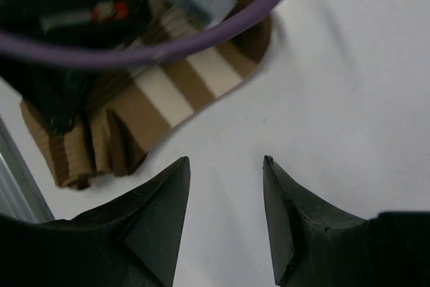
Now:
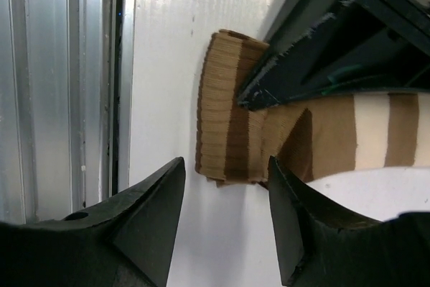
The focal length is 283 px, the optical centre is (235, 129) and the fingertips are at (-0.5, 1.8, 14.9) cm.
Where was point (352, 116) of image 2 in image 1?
[141, 92]
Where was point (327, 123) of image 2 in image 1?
[129, 107]
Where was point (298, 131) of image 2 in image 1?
[115, 125]
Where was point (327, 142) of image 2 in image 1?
[136, 119]
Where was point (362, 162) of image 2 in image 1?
[173, 118]
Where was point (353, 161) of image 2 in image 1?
[166, 121]
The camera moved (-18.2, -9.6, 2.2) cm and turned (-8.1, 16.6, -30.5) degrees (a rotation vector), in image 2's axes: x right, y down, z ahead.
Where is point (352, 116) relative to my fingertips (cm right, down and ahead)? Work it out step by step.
Same point in image 1: (141, 92)
Lens distortion: small
Without the rotation = (141, 92) rotated by (8.1, -16.6, 30.5) degrees = (87, -32)
Disparity in x = 87 - 352 = -265 px
Pixels from centre = 87 - 235 = -148 px
Depth = (focal length * move right - pixels from centre * move ahead) / disparity = (283 * (-18.2) - (-148) * 2.2) / (-265) = (-5150.6 - (-325.6)) / (-265) = -4825 / (-265) = 18.2 cm
Right of the camera = (x - centre x) * depth / focal length = (352 - 235) * 18.2 / 283 = 7.5 cm
Down from the camera = (y - centre y) * depth / focal length = (116 - 129) * 18.2 / 283 = -0.8 cm
Offset = (right, down, depth) - fingertips = (7.5, -0.8, 18.2) - (-0.5, 1.8, 14.9) = (8.0, -2.6, 3.3) cm
Would closing now pinch that exact spot? no
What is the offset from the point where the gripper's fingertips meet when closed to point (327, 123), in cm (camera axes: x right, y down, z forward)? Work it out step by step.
Same point in image 1: (129, 107)
Lens distortion: small
Without the rotation = (129, 107) rotated by (8.1, -16.6, 30.5) degrees = (64, -25)
Disparity in x = 64 - 327 = -263 px
Pixels from centre = 64 - 235 = -171 px
Depth = (focal length * move right - pixels from centre * move ahead) / disparity = (283 * (-18.2) - (-171) * 2.2) / (-263) = (-5150.6 - (-376.2)) / (-263) = -4774.4 / (-263) = 18.2 cm
Right of the camera = (x - centre x) * depth / focal length = (327 - 235) * 18.2 / 283 = 5.9 cm
Down from the camera = (y - centre y) * depth / focal length = (123 - 129) * 18.2 / 283 = -0.4 cm
Offset = (right, down, depth) - fingertips = (5.9, -0.4, 18.2) - (-0.5, 1.8, 14.9) = (6.4, -2.2, 3.3) cm
Would closing now pinch that exact spot? no
